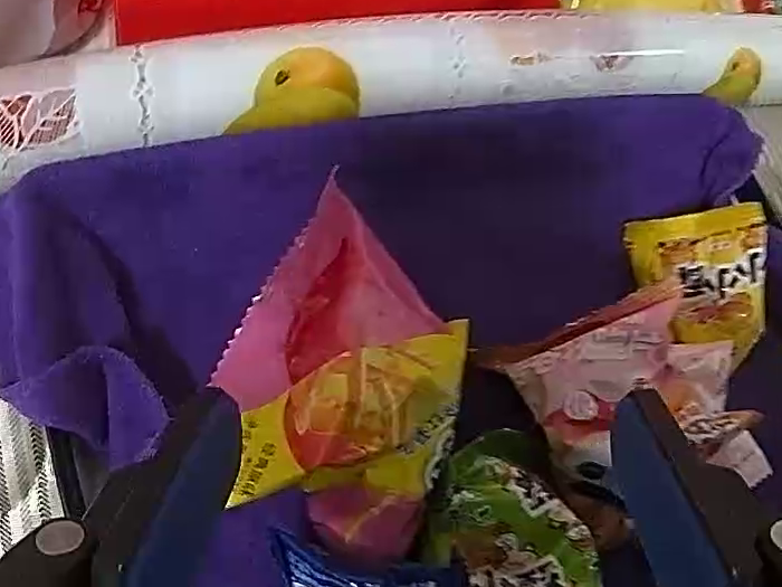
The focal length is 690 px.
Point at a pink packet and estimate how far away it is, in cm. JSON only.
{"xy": [335, 296], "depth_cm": 19.0}
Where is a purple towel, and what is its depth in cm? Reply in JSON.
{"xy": [105, 282], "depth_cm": 21.6}
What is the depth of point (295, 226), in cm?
26.1
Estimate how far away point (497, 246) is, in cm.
29.0
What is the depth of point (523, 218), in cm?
30.1
